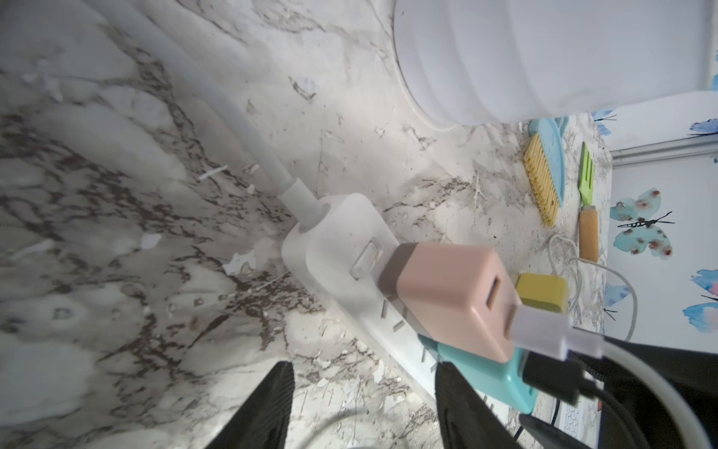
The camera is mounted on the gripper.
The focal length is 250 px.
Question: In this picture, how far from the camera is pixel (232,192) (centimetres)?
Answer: 10.2 centimetres.

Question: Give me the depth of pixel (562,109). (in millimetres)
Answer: 119 millimetres.

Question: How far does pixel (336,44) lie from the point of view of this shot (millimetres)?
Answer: 131 millimetres.

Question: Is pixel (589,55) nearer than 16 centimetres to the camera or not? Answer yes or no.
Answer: Yes.

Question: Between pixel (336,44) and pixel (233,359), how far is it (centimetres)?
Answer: 14.8 centimetres.

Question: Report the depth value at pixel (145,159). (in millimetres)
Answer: 86 millimetres.

